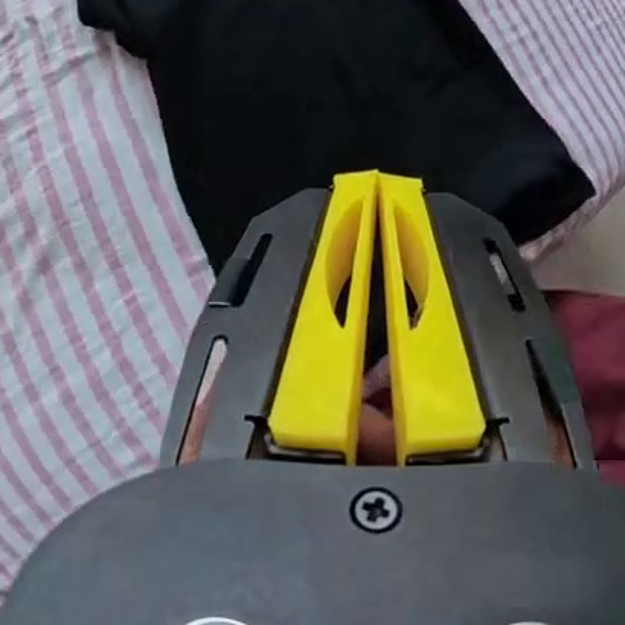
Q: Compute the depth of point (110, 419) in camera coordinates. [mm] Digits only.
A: 463
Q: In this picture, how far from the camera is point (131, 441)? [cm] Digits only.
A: 47
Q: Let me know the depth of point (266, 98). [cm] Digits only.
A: 47
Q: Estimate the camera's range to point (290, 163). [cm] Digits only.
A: 49
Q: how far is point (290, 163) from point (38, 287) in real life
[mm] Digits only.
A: 327
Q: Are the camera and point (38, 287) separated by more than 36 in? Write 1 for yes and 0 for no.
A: 0
